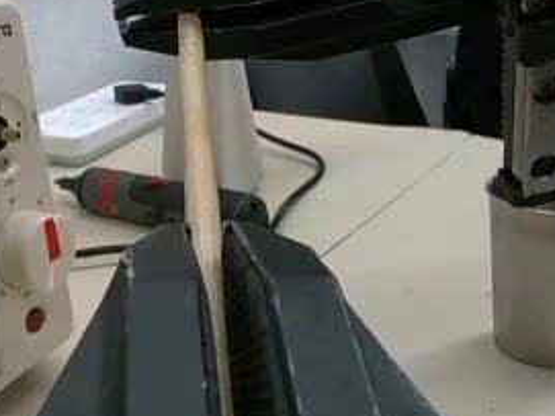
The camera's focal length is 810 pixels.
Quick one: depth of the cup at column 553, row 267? 15.1 inches
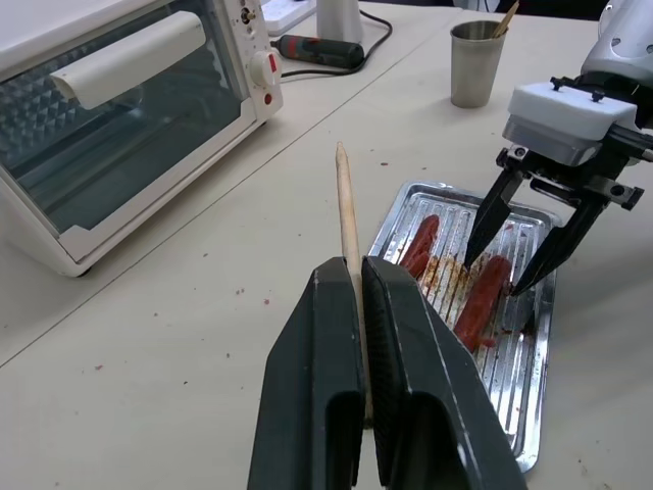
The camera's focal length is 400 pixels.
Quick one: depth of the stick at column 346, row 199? 5.3 inches
